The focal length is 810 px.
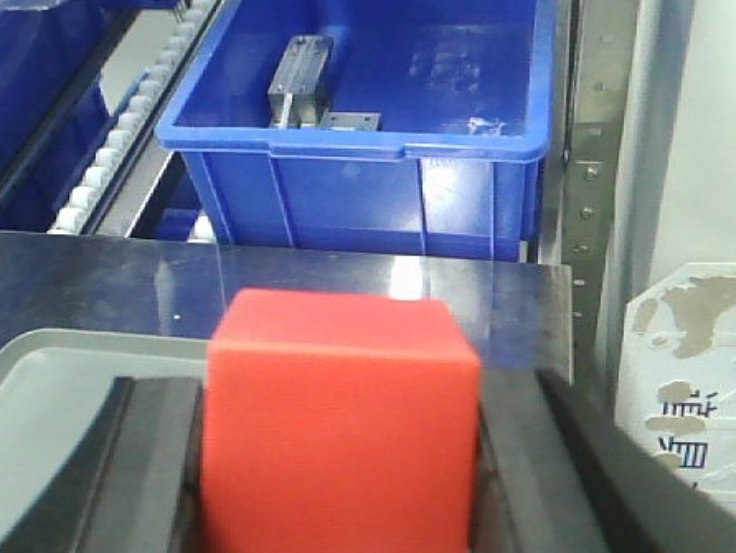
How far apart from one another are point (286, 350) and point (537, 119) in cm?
61.1

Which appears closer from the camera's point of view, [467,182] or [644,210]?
[467,182]

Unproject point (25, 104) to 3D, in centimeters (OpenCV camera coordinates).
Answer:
(-42.8, -21.5, 99.9)

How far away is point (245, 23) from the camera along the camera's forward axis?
0.88 metres

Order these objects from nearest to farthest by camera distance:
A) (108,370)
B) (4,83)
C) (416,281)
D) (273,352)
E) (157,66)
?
(273,352), (108,370), (416,281), (4,83), (157,66)

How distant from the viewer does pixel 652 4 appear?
3.093ft

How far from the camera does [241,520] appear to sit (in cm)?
10.6

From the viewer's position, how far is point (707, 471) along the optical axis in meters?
1.16

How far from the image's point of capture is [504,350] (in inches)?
26.74

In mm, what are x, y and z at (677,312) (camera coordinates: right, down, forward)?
(368, 42, 1005)

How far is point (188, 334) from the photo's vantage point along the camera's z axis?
0.72m

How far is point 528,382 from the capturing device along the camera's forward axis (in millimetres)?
117

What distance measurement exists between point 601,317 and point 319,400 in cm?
111.1

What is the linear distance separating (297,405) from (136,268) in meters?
0.72

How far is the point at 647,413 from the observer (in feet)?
3.65

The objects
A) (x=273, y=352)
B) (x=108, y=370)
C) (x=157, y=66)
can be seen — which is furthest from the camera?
(x=157, y=66)

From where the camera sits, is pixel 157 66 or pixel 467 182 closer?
pixel 467 182

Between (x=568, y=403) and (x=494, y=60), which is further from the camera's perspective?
(x=494, y=60)

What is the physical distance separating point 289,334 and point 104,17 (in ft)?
3.89

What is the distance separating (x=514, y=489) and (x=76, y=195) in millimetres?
898

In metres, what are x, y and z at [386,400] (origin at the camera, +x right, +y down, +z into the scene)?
(0.002, 0.016, 0.106)

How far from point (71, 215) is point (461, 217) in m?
0.43

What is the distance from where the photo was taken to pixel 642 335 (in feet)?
3.39
